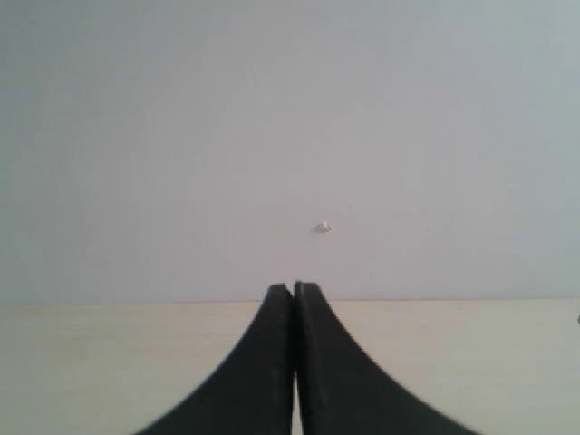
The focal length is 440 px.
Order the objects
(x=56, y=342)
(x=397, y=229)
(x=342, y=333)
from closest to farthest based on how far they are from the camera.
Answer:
(x=342, y=333) → (x=56, y=342) → (x=397, y=229)

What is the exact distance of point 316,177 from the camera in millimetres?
695

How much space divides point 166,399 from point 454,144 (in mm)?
538

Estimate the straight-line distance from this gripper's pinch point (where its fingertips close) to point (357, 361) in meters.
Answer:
0.04

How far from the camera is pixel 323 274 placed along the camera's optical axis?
739mm

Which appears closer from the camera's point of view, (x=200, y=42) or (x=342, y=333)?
(x=342, y=333)

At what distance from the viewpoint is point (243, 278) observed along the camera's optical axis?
0.73 m

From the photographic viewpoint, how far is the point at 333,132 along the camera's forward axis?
67.9 centimetres

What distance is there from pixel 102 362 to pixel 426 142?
1.798ft

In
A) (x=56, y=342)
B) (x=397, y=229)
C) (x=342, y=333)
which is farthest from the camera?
(x=397, y=229)

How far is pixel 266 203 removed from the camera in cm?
69.8

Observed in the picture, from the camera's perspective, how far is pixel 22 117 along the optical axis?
63.4 centimetres

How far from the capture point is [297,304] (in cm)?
10.2

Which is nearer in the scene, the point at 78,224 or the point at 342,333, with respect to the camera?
the point at 342,333

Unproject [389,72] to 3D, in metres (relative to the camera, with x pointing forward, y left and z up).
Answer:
(0.663, -0.149, 0.184)

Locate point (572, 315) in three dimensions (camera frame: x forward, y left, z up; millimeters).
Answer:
(734, -463, -193)

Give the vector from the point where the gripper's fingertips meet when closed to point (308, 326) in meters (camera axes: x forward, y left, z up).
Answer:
(-0.028, -0.002, 0.005)

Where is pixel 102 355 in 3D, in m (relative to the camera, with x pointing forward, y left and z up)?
(0.573, 0.236, -0.201)

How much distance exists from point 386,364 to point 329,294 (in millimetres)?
193

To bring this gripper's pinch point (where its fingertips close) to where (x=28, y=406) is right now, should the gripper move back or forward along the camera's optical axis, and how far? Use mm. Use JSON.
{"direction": "forward", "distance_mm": 354}

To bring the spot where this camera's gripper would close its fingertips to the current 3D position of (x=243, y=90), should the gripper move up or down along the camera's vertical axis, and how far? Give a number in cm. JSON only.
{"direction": "up", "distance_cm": 18.8}

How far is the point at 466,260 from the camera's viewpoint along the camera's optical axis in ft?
2.47

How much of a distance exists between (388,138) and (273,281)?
0.967 ft

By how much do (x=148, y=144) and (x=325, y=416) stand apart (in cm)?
64.3

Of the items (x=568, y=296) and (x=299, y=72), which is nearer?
(x=299, y=72)

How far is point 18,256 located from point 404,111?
2.059 feet

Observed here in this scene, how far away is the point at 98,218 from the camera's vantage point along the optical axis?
68.2 centimetres
